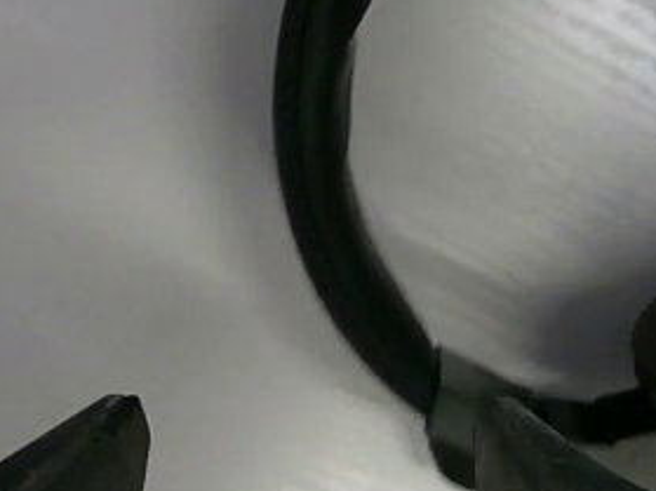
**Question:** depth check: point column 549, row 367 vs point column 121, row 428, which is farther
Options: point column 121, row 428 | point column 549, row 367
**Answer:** point column 549, row 367

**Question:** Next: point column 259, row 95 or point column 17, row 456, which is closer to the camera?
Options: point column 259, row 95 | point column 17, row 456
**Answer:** point column 17, row 456

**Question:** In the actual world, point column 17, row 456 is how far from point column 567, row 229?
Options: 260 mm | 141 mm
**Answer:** 141 mm

